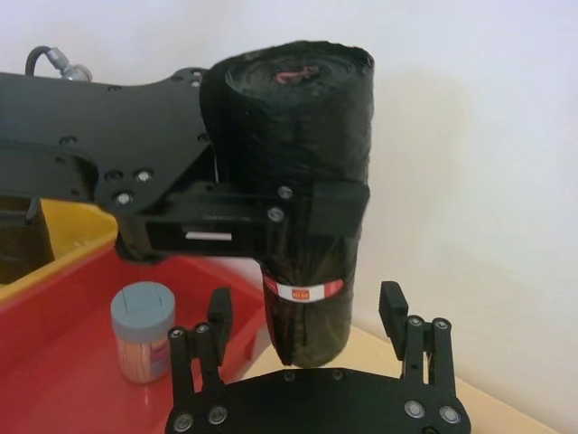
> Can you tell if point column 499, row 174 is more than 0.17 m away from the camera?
yes
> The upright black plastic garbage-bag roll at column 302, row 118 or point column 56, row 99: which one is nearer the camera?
the upright black plastic garbage-bag roll at column 302, row 118
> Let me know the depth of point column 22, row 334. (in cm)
29.4 cm
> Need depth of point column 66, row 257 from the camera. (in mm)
328 mm
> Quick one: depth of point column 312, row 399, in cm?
9.1 cm
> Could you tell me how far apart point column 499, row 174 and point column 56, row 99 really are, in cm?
25.4 cm
